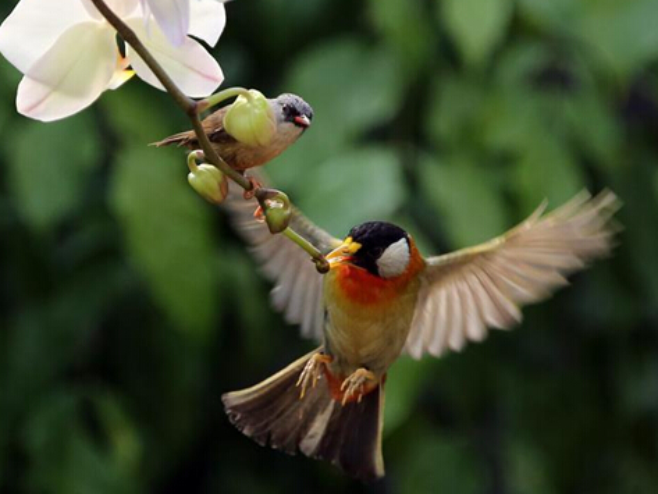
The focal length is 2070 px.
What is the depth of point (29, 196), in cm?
140.0
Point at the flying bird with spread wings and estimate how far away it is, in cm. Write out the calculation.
Position in the image: (392, 316)
Endpoints: (226, 408), (615, 196)
Span in the image = √((615 - 226)² + (408 - 196)²) = 443 px
Physical span ≈ 20.3 cm
Distance = focal length × physical span / span in the image = 2070 × 20.3 / 443 = 94.9 cm
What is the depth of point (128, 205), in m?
1.379
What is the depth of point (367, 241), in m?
0.879
